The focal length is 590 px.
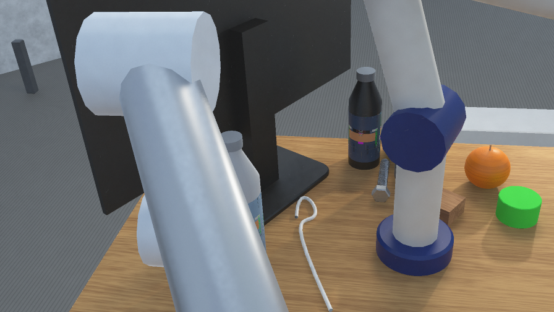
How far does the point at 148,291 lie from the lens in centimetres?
78.6

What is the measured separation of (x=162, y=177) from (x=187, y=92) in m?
0.07

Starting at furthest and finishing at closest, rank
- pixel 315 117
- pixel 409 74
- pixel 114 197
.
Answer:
pixel 315 117
pixel 114 197
pixel 409 74

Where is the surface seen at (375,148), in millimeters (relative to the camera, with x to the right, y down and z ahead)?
(165, -13, 985)

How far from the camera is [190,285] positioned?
32.7cm

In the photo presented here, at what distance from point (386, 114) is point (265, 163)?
2005mm

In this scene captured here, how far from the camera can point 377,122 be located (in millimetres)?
960

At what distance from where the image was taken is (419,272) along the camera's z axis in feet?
2.54

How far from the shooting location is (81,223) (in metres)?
2.25

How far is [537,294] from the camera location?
2.432 feet

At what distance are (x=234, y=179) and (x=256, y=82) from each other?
491 millimetres

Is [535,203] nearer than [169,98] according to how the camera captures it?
No

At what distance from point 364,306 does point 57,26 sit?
486 mm

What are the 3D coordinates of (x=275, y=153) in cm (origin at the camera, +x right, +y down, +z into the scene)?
(-0.2, -0.3, 94.6)

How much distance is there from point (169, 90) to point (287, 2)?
1.745 feet

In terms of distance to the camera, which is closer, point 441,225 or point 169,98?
point 169,98

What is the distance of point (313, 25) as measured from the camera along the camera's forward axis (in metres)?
0.96

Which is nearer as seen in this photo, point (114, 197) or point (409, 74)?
point (409, 74)

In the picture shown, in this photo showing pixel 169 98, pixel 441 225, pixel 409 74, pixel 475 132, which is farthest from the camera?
pixel 475 132

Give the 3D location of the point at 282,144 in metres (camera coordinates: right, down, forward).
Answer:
(0.011, -0.021, 1.088)

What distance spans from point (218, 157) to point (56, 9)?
0.34 m

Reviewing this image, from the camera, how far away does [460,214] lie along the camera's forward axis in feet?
2.90

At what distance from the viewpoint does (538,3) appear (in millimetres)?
564
